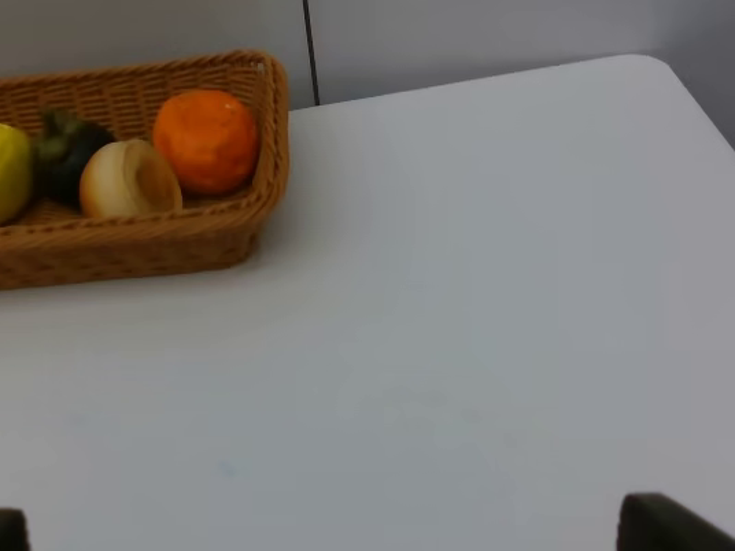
Width of the orange greater than 5 cm?
Yes.

From the camera, how far is the orange in cm?
The camera is 56.6 cm from the orange.

